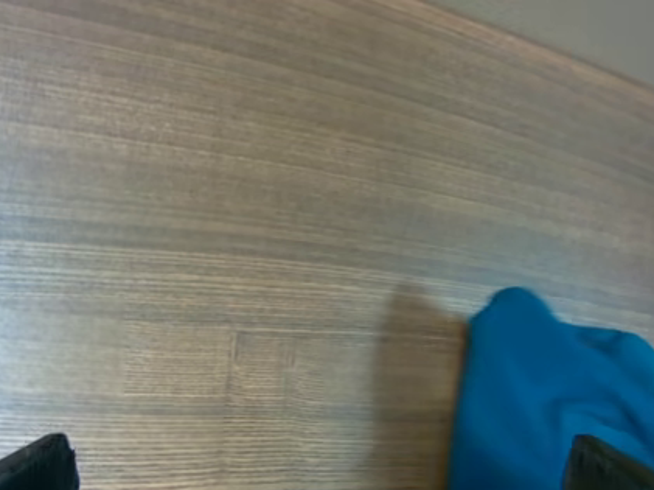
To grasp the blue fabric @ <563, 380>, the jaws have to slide right.
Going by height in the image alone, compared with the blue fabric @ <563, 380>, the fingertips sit lower.
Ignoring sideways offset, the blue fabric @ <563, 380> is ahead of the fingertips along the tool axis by 22 cm.
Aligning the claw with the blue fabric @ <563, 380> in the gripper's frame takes 17 cm to the right and 15 cm down.
